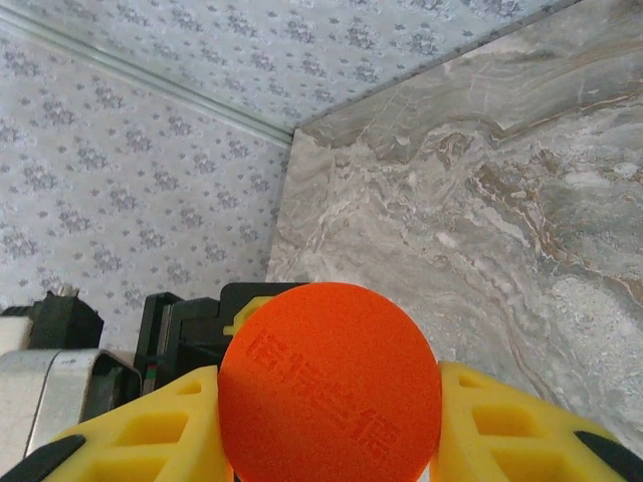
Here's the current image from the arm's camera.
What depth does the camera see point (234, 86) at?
Roughly 753 mm
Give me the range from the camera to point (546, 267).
Roughly 372 mm
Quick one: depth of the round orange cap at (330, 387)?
Roughly 77 mm
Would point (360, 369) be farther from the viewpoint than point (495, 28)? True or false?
False
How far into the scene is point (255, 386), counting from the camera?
Roughly 77 mm
